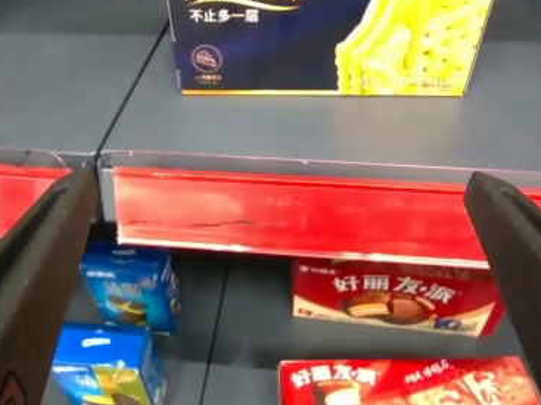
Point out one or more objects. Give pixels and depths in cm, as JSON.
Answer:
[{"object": "shelf", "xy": [372, 215], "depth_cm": 25.9}]

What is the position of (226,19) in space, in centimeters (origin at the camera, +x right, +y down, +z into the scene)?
(-2.6, -10.6, 27.7)

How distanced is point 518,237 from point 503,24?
0.351m

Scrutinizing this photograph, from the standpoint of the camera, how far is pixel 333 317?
650 millimetres

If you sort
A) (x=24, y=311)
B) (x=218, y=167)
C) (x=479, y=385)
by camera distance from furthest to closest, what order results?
(x=479, y=385), (x=218, y=167), (x=24, y=311)

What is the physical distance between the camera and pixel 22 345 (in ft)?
0.259

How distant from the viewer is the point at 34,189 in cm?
25.4

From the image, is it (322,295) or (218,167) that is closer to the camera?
(218,167)

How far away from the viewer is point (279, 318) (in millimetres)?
650

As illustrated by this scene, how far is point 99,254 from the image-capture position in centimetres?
55.0

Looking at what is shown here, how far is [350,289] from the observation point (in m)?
0.612

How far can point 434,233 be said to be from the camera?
26.3 cm

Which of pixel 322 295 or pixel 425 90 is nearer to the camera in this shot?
pixel 425 90

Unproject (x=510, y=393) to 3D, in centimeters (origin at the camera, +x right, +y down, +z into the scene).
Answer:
(24.3, 19.5, 49.8)

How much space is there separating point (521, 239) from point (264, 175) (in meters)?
0.165

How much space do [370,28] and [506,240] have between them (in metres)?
0.211

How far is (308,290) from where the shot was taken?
0.621 m

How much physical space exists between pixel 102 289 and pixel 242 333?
19.1 centimetres
